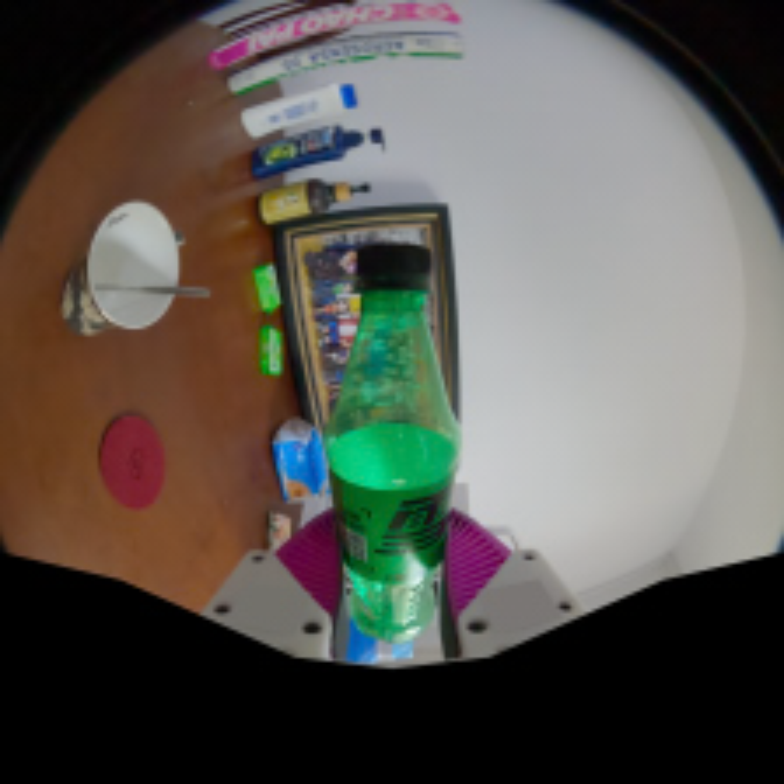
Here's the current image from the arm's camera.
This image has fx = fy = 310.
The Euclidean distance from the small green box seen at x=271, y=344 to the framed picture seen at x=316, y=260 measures 7.8 in.
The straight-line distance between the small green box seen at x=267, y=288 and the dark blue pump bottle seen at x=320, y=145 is 10.9 in.
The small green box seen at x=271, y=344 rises 1.0 in from the table.
